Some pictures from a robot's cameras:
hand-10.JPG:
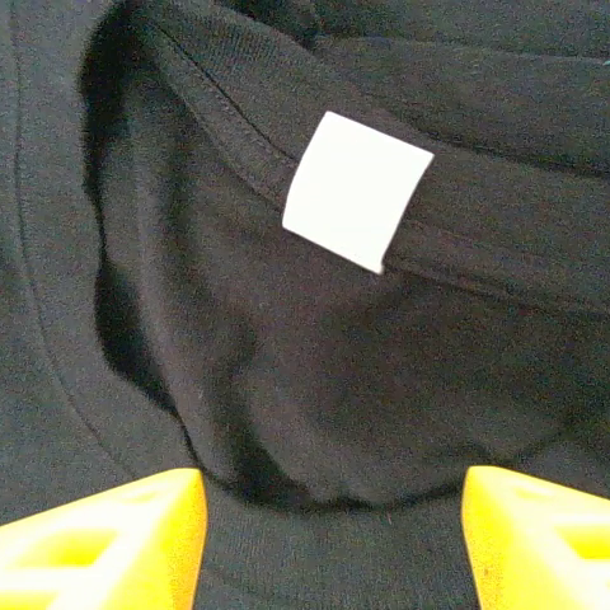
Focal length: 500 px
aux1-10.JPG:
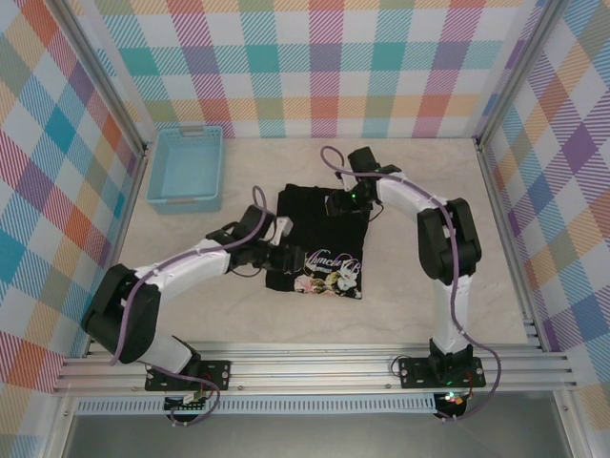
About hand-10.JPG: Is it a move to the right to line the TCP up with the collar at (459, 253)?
yes
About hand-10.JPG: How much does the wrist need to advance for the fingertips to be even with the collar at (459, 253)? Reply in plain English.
1.8 inches or so.
